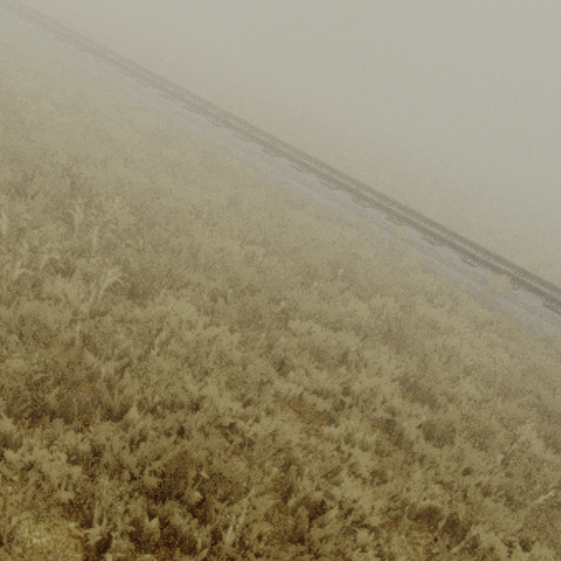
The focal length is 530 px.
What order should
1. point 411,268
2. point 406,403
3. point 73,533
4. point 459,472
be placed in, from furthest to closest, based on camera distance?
point 411,268
point 406,403
point 459,472
point 73,533

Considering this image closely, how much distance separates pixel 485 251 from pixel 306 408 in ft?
35.2

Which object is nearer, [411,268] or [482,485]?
[482,485]

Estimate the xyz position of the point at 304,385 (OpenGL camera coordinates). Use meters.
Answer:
(0.27, -1.26, -6.18)

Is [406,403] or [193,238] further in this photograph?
[193,238]

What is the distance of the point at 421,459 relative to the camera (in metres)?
6.09

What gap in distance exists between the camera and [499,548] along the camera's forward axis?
15.3 feet

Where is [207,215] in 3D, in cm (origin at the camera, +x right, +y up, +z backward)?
(-145, 120, -1026)

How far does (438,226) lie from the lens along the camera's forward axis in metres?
15.8

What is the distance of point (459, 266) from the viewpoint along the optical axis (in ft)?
43.7

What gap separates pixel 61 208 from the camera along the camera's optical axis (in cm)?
723

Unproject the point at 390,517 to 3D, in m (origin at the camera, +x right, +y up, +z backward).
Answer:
(1.08, -2.36, -5.09)

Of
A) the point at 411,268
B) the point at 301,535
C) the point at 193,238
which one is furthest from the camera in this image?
the point at 411,268

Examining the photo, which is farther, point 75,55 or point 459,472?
point 75,55

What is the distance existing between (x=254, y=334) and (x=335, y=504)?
2.73 meters

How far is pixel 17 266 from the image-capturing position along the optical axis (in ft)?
17.3

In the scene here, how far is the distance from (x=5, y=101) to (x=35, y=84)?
2.51 meters

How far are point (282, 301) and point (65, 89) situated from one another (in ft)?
33.3

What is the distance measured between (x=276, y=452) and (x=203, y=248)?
10.7 feet

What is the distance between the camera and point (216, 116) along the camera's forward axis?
56.4ft
